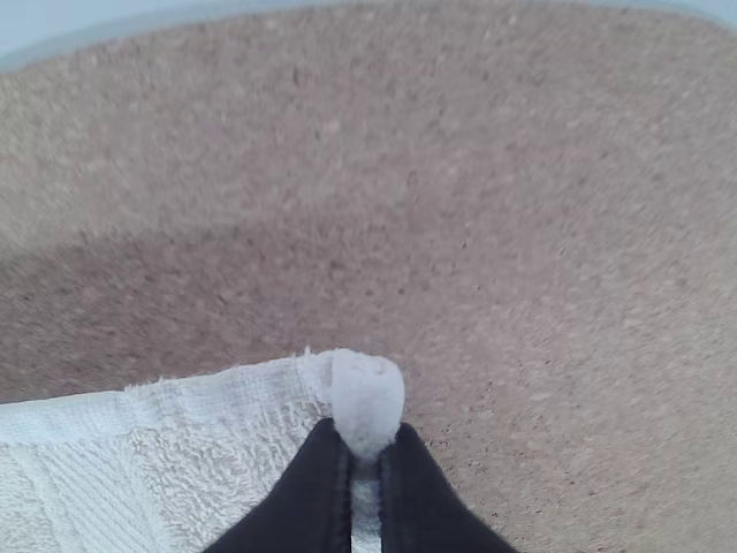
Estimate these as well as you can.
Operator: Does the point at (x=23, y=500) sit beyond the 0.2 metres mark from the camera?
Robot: no
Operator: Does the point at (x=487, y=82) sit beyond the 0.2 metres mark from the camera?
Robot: no
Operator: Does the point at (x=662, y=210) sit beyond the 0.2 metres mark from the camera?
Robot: no
